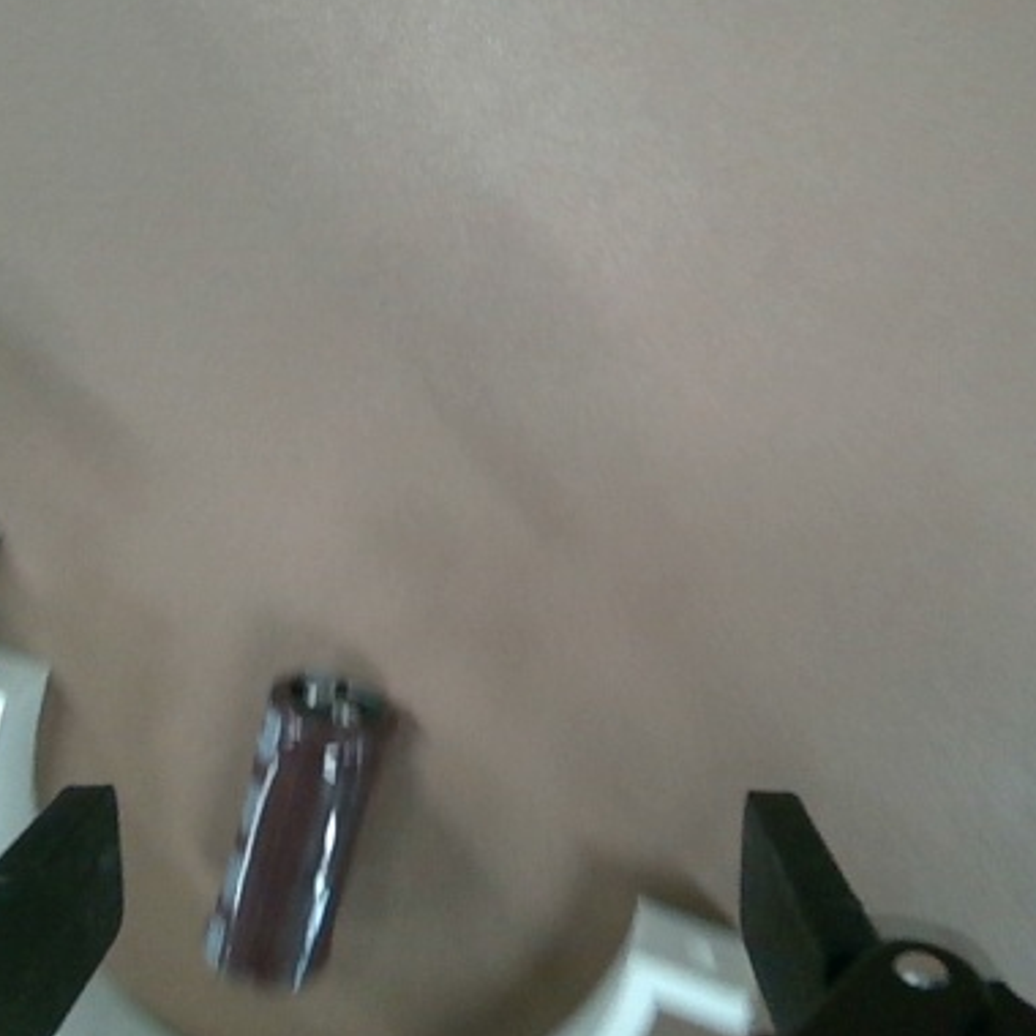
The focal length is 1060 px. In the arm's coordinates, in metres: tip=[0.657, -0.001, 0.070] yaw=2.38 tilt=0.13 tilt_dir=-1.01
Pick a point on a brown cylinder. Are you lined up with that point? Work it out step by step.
Brown cylinder: at (301, 830)
Spot straight below the gripper: (496, 701)
Gap right in the image ~ -0.040 m
Gap up in the image ~ -0.023 m
Image right, in the arm's axes = (cos(yaw), sin(yaw)) = (cos(2.38), sin(2.38)) = (-0.724, 0.690)
Image up, in the arm's axes = (-sin(yaw), cos(yaw)) = (-0.690, -0.724)
Move = gap right * image right + gap up * image up = -0.040 * (-0.724, 0.690) + (-0.023) * (-0.690, -0.724) = (0.045, -0.011) m
New position = tip + move = (0.657, -0.001) + (0.045, -0.011) = (0.702, -0.012) m
Length of the move = sqrt(0.045**2 + (-0.011)**2) = 0.046 m
Lined up (within 0.02 m)? 0.046 >= 0.02, so no
